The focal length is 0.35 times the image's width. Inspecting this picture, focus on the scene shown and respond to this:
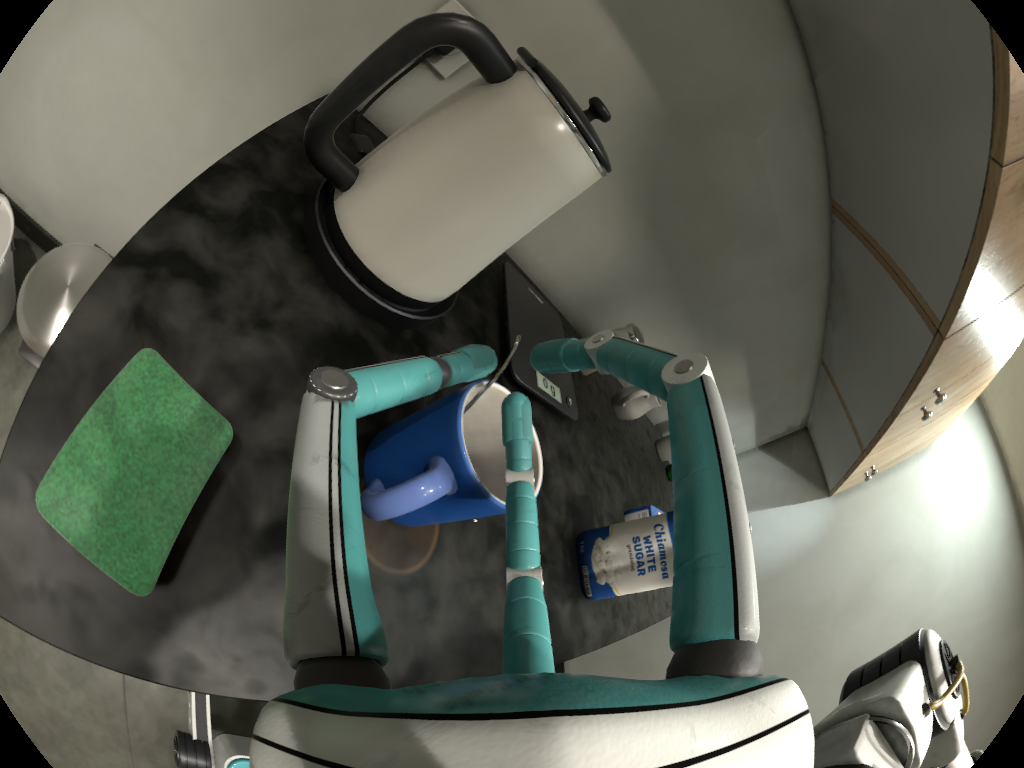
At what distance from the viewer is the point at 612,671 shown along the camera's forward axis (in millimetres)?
1277

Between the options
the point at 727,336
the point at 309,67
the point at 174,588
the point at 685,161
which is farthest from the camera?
the point at 727,336

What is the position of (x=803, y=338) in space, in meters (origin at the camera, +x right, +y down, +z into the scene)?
(0.820, -0.128, 0.778)

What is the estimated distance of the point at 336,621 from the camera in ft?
0.130

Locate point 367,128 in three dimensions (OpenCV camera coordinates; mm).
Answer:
(-194, -343, 372)

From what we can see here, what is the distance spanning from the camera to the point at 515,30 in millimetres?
294

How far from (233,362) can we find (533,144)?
0.749 ft

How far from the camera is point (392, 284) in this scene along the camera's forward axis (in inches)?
10.49

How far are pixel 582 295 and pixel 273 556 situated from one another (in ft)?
2.134

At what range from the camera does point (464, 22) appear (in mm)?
134

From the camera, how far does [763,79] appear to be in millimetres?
299

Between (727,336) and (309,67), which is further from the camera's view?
(727,336)

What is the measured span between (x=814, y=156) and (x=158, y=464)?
2.786ft

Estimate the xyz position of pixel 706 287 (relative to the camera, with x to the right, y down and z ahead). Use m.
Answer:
(0.403, -0.200, 0.655)

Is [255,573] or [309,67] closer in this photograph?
[255,573]

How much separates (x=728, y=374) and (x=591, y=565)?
781 mm

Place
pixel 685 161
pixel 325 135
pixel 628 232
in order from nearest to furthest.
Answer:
pixel 325 135 → pixel 685 161 → pixel 628 232

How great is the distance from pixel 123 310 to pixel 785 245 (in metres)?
0.914

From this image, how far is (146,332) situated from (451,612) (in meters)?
0.276

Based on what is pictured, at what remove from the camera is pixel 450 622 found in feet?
0.745

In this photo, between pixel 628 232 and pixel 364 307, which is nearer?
pixel 364 307

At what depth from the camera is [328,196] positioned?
0.825ft

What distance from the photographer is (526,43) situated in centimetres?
31.0
